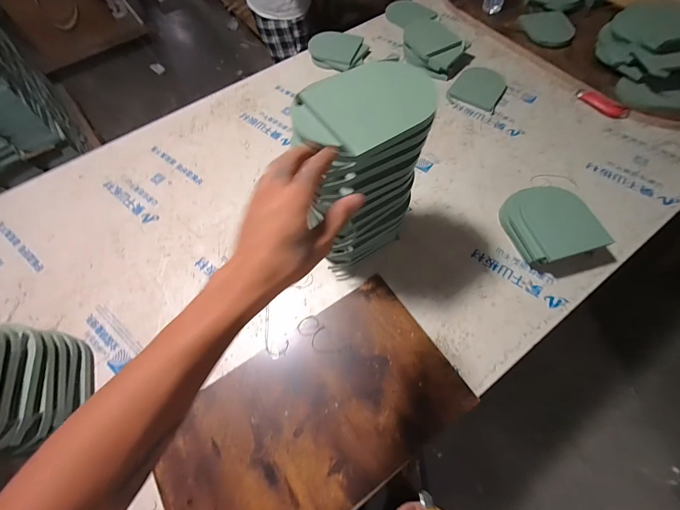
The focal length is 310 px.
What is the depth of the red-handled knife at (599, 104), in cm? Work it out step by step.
Edges: (578, 91), (626, 117)
Real size parallel to the image plane ≈ 16.3 cm
Size in pixels = √((626 - 578)² + (117 - 91)²) = 55 px
Depth = focal length × real size / size in pixels = 310 × 16.3 / 55 = 91.9 cm
